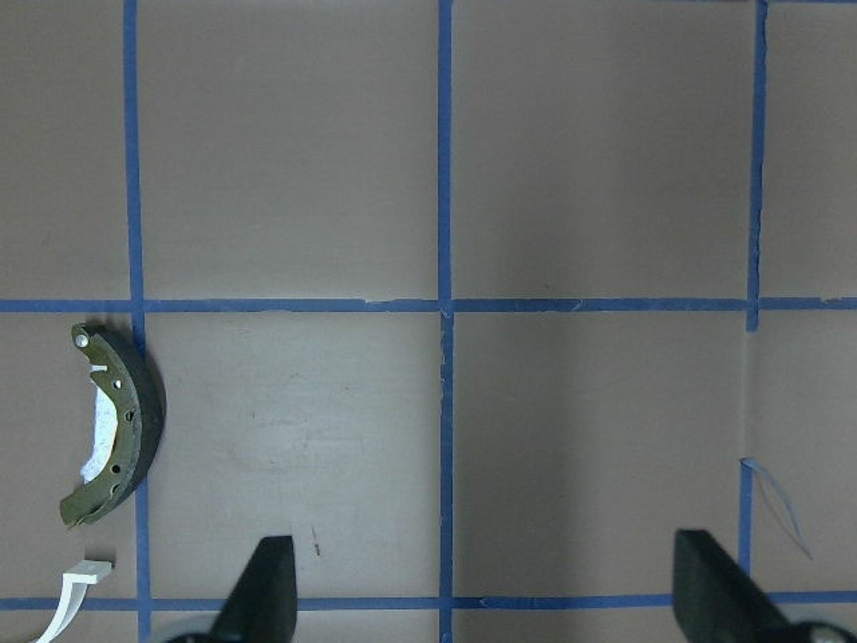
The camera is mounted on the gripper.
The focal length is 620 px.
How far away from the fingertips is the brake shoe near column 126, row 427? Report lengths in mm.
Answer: 395 millimeters
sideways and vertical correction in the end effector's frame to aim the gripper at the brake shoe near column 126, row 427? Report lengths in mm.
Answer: left 246 millimeters, down 56 millimeters
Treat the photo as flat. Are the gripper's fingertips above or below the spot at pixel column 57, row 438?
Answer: below
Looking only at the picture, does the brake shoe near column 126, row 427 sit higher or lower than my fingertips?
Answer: higher
